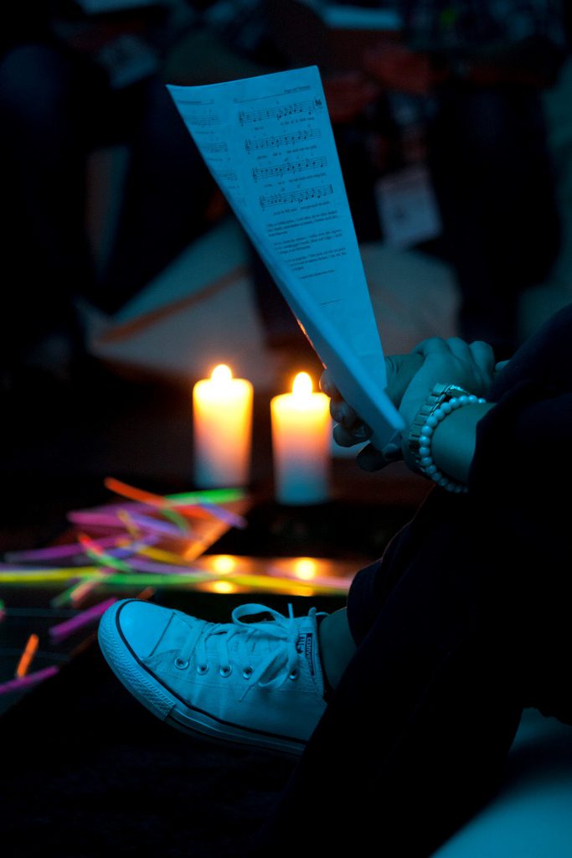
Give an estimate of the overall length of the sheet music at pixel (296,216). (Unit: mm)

282

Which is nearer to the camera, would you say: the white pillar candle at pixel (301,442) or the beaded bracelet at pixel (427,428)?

beaded bracelet

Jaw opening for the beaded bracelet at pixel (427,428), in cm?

7.0

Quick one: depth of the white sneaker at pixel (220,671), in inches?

48.6

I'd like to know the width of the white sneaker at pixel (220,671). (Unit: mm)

111

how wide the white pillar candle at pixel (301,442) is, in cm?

7.4

